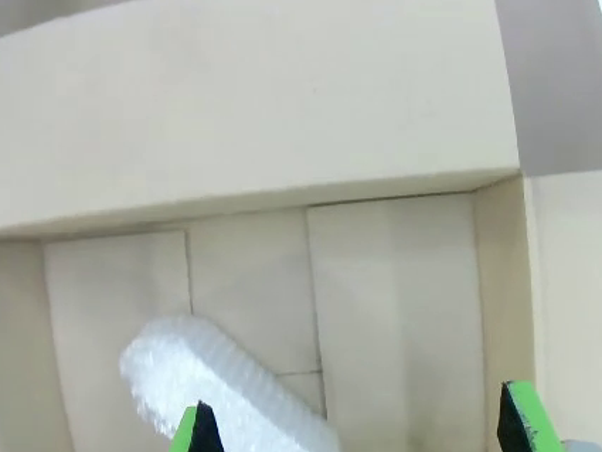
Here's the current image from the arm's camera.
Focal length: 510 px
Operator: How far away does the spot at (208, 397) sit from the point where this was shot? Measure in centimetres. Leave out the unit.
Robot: 29.6
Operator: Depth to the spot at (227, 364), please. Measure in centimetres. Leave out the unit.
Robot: 31.3
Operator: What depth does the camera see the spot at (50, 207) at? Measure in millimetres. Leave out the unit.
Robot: 276
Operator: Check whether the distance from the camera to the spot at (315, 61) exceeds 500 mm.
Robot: No
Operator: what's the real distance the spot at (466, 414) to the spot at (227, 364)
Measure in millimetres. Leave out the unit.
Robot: 189
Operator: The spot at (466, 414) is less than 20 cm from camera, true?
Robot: No
